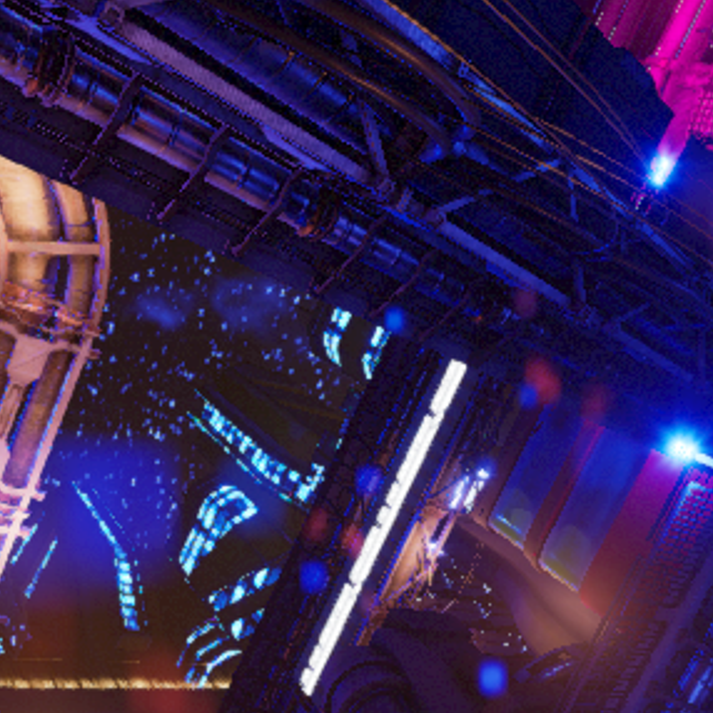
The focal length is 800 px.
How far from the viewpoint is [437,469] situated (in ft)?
167

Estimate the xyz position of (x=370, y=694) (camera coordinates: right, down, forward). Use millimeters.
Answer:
(573, 12539, 27933)

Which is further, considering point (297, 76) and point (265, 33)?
point (297, 76)

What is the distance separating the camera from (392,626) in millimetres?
34055

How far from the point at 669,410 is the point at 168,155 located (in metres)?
16.8

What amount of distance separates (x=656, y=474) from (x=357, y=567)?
2203 centimetres

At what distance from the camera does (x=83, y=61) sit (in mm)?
12936

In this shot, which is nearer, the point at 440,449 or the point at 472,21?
the point at 472,21

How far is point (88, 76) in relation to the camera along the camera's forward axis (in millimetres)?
12938

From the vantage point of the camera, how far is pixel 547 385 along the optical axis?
2188cm

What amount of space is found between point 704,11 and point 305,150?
112 feet

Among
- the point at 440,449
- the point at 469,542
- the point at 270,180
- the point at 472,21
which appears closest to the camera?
the point at 270,180

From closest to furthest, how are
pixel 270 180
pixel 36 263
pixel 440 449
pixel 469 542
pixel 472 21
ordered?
pixel 270 180, pixel 472 21, pixel 36 263, pixel 440 449, pixel 469 542

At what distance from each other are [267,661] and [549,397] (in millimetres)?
43536

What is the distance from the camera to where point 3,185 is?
19.1 m

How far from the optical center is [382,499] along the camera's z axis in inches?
2113

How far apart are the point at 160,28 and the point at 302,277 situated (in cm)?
613

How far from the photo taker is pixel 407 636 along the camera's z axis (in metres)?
32.8

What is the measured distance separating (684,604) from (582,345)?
23.4ft

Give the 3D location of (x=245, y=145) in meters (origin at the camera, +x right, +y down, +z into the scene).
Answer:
(-1.80, -3.47, 14.75)

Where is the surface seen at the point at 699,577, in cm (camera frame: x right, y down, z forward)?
(809, 521, 1743)

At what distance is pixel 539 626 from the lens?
50.0m

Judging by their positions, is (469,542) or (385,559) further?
(469,542)
